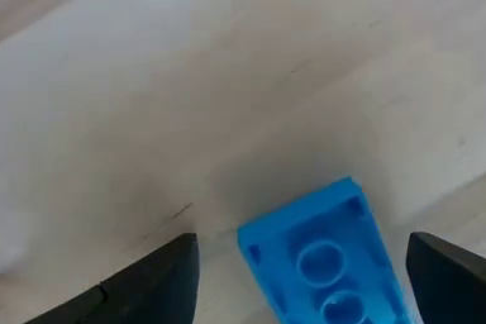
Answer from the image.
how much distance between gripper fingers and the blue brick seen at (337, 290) 1.2 cm
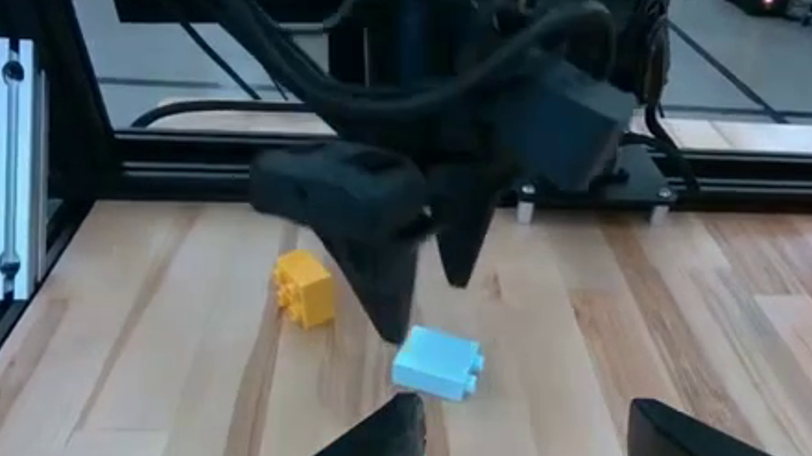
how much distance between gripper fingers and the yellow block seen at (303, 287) 24.5 cm
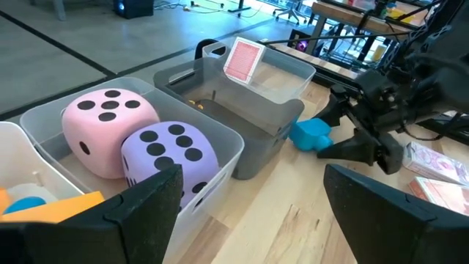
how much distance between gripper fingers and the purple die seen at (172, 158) 12.6 cm
